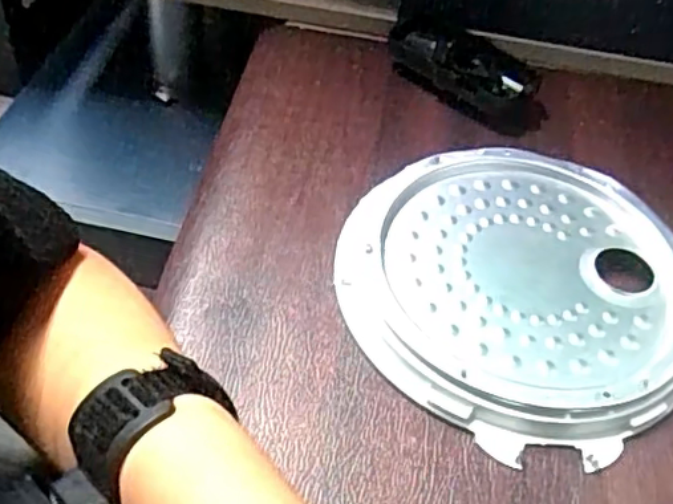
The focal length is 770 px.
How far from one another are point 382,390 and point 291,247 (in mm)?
106

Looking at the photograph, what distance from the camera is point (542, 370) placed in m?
0.381

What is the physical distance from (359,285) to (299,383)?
64 millimetres

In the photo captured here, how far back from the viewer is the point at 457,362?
37.7 cm

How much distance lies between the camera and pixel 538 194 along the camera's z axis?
18.44 inches

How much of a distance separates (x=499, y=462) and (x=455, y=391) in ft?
0.125

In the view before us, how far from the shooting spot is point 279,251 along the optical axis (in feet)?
1.440

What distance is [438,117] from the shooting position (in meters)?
0.535

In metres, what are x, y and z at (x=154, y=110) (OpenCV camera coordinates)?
(-0.165, -0.128, 0.695)

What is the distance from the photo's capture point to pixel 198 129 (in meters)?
0.686

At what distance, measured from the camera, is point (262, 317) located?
0.405 metres

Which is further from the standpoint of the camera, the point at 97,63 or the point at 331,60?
the point at 97,63

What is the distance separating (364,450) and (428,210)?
15.3 centimetres

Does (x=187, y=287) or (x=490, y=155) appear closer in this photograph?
(x=187, y=287)

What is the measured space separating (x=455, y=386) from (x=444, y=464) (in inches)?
1.46

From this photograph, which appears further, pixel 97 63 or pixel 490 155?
pixel 97 63

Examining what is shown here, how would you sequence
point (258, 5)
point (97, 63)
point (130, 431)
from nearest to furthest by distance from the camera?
point (130, 431) < point (258, 5) < point (97, 63)

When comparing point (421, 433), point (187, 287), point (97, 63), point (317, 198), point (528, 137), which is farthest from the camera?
point (97, 63)

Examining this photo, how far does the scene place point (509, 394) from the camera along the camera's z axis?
0.364 metres

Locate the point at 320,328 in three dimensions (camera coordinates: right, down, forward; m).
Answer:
(-0.008, 0.040, 0.404)

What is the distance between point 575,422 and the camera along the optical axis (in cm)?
36.4

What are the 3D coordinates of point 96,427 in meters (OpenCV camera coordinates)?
(-0.085, 0.062, 0.272)

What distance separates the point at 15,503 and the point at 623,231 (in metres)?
0.351
